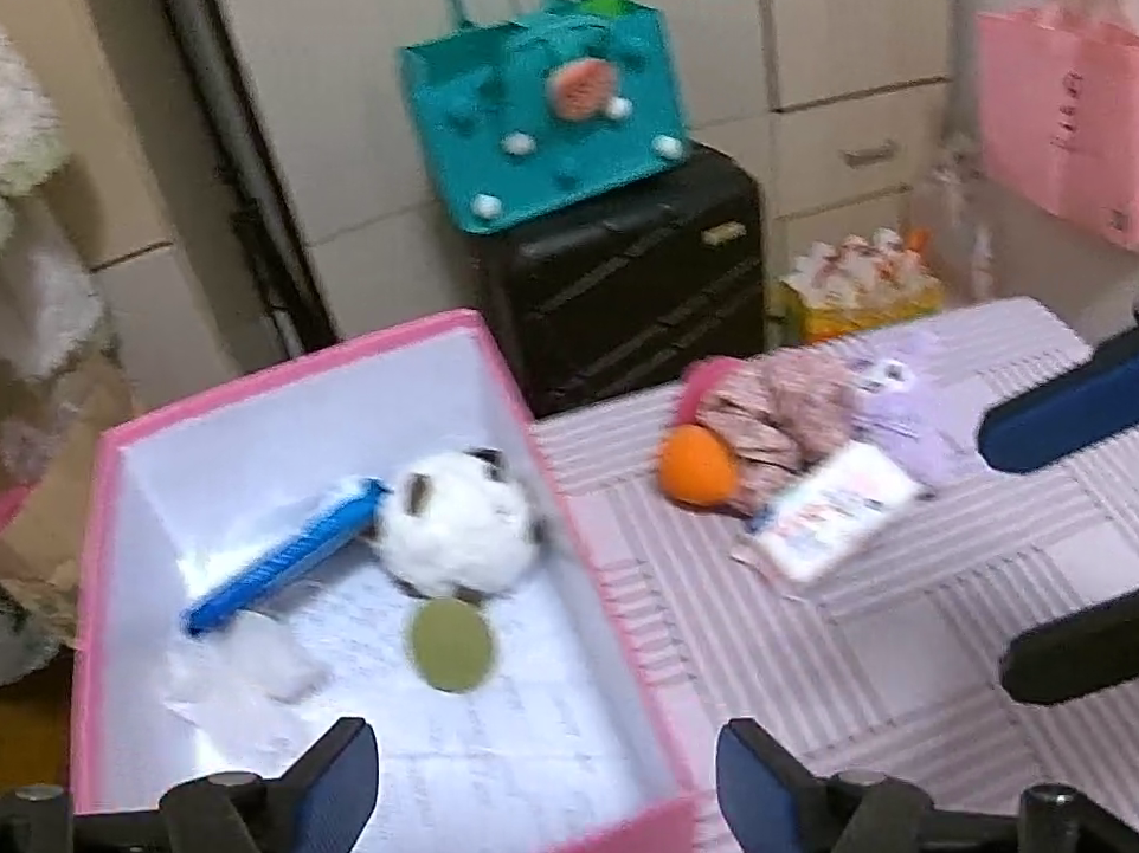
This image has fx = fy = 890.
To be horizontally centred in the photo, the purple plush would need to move left.
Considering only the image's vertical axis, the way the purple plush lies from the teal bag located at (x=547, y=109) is down.
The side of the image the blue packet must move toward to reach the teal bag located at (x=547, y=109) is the right.
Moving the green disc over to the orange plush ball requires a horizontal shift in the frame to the right.
